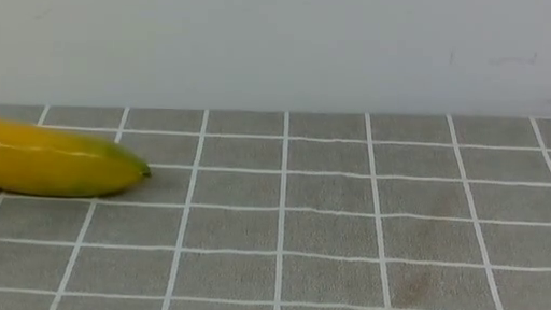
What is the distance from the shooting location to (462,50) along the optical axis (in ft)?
1.78

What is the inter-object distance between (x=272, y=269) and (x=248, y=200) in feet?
0.19

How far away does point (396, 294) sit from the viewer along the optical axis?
39.9 centimetres

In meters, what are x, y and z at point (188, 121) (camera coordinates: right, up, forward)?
(-0.048, 0.019, 0.537)

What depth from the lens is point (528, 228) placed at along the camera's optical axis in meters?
0.45

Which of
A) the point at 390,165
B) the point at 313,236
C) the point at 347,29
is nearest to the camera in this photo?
the point at 313,236

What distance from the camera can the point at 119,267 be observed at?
0.41 metres

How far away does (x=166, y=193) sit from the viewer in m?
0.46

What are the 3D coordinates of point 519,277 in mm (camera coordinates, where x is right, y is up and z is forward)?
(101, -51, 414)

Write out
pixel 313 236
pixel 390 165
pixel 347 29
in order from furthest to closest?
pixel 347 29
pixel 390 165
pixel 313 236

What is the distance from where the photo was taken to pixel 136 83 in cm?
55.3

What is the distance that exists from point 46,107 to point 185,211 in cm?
14.6

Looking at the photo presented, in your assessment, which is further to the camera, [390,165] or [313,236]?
[390,165]

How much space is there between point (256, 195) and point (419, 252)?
0.274 ft

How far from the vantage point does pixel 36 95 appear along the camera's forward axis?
0.56 metres

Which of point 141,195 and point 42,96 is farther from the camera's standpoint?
point 42,96

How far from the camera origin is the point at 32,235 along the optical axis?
426 millimetres

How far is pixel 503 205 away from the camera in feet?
1.52

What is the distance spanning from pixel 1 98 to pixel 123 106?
71mm

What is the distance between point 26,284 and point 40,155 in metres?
0.07

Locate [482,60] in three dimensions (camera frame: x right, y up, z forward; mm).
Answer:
(112, 51, 547)

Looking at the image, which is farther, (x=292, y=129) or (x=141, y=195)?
(x=292, y=129)

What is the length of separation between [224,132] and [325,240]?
11.6cm
